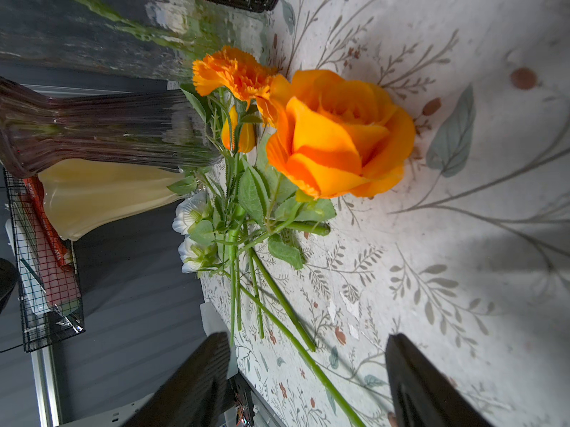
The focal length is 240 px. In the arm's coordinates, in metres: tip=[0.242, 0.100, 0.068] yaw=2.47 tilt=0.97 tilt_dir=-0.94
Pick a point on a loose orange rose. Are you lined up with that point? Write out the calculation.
Loose orange rose: pixel (340, 132)
Going straight down, the gripper lands at: (407, 291)
Gap right in the image ≈ -0.008 m
Gap up in the image ≈ 0.076 m
Image right, in the arm's axes = (cos(yaw), sin(yaw)) = (cos(2.47), sin(2.47)) = (-0.783, 0.622)
Image up, in the arm's axes = (-sin(yaw), cos(yaw)) = (-0.622, -0.783)
Move = gap right × image right + gap up × image up = -0.008 × (-0.783, 0.622) + 0.076 × (-0.622, -0.783) = (-0.041, -0.064) m
New position = tip + move = (0.242, 0.100) + (-0.041, -0.064) = (0.201, 0.036) m
Distance to move = √((-0.041)² + (-0.064)²) = 0.076 m
Lined up (within 0.02 m)? 0.076 ≥ 0.02, so no
